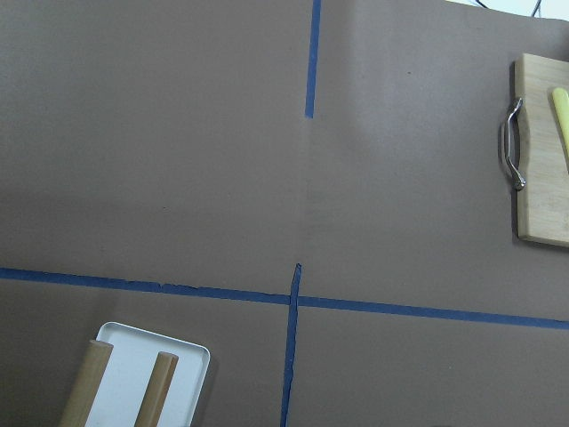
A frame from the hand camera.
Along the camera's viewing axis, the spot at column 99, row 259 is 0.408 m out.
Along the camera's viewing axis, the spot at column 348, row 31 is 0.510 m out.
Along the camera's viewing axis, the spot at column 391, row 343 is 0.428 m out.
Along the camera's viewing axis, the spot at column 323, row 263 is 0.438 m out.
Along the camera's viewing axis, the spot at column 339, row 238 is 0.447 m out.
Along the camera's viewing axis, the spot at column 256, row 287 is 0.422 m out.
